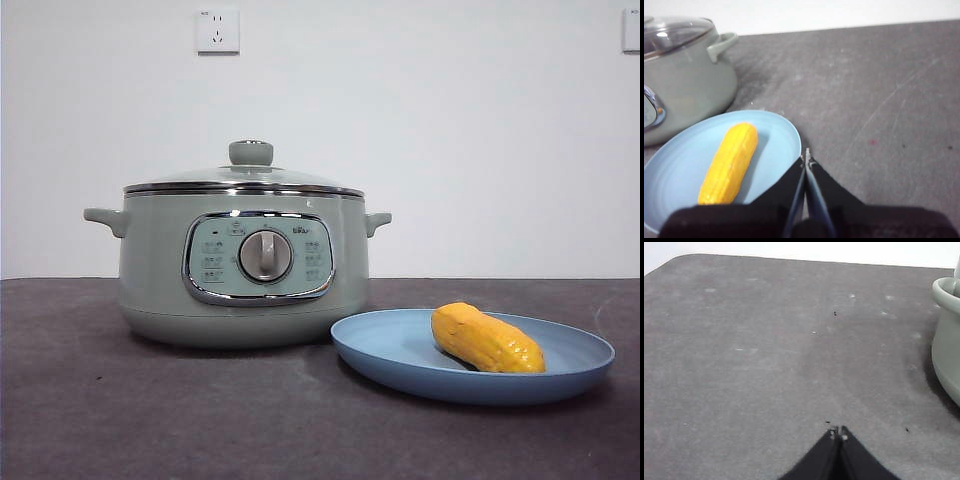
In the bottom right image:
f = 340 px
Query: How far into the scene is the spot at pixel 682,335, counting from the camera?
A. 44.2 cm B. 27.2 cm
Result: A.
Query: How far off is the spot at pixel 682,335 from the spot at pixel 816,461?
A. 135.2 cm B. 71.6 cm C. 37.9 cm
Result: C.
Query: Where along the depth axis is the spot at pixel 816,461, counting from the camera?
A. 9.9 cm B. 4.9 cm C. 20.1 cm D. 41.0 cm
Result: A.
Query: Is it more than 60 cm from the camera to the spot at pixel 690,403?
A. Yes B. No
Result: B.
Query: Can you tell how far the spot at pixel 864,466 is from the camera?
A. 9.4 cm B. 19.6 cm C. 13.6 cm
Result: A.
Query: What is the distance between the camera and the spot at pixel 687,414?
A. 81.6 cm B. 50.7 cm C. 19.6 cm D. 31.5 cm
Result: D.
